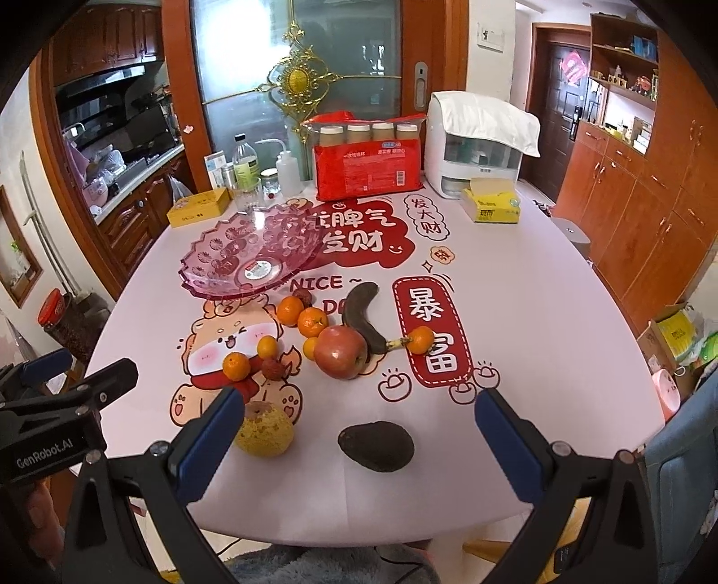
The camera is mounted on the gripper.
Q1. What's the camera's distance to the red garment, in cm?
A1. Not found.

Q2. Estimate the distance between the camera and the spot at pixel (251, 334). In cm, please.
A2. 40.4

